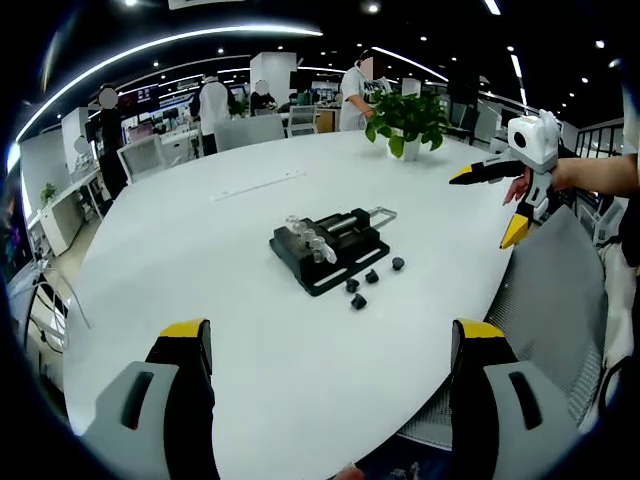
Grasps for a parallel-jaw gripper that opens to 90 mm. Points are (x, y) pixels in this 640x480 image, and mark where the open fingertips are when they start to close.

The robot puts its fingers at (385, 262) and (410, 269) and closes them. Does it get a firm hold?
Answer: Yes

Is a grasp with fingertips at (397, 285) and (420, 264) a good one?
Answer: No

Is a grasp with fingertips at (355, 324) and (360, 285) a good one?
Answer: No

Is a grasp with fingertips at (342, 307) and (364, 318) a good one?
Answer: No

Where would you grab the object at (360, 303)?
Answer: [[342, 302], [374, 307]]

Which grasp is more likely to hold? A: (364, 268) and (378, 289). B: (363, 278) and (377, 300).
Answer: A

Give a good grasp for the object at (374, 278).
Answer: [[357, 276], [385, 282]]

